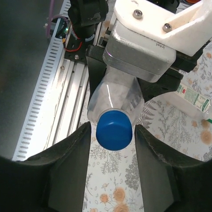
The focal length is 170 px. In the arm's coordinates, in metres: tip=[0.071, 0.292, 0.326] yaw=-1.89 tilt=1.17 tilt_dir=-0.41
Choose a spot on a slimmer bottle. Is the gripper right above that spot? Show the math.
Slimmer bottle: pixel (195, 102)
Going straight down, the gripper lands at: (112, 127)
Error right in the image ≈ 0.286 m
Error up in the image ≈ 0.122 m
Image right, in the arm's axes = (cos(yaw), sin(yaw)) = (cos(-1.89), sin(-1.89)) = (-0.314, -0.949)
Image up, in the arm's axes = (-sin(yaw), cos(yaw)) = (0.949, -0.314)
Move = error right × image right + error up × image up = 0.286 × (-0.314, -0.949) + 0.122 × (0.949, -0.314) = (0.026, -0.310) m
New position = tip + move = (0.071, 0.292) + (0.026, -0.310) = (0.097, -0.018) m
Distance to move = √(0.026² + (-0.310)²) = 0.311 m
Lined up (within 0.02 m)? 0.311 ≥ 0.02, so no
